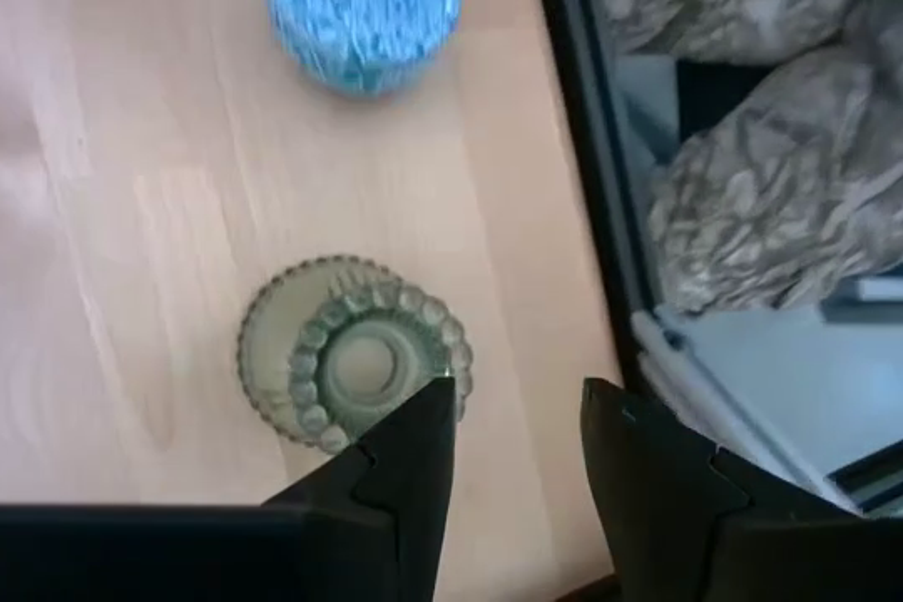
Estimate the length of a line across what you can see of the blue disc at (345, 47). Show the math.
Real span ≈ 5.2 cm
Edges: (285, 47), (438, 47)
Span in the image = 438 - 285 = 153 px
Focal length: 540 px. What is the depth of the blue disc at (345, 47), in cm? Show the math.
Distance from the camera = focal length × real span / span in the image = 540 × 5.2 / 153 = 18.4 cm
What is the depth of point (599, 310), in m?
0.24
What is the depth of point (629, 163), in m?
0.24
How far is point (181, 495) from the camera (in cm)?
18.1
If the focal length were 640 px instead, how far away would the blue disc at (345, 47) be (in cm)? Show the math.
Distance from the camera = focal length × real span / span in the image = 640 × 5.2 / 153 = 21.8 cm
